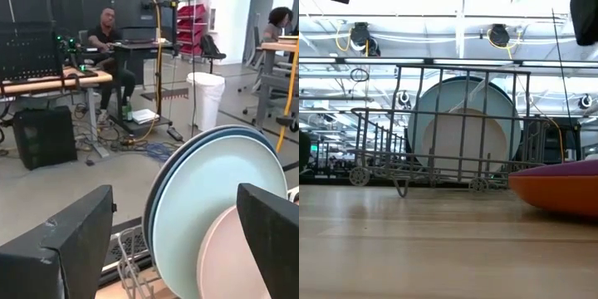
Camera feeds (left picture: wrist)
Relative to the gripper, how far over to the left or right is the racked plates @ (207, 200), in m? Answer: About 0.07 m right.
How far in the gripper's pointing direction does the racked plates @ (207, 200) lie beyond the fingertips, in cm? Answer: That'd be 26 cm.
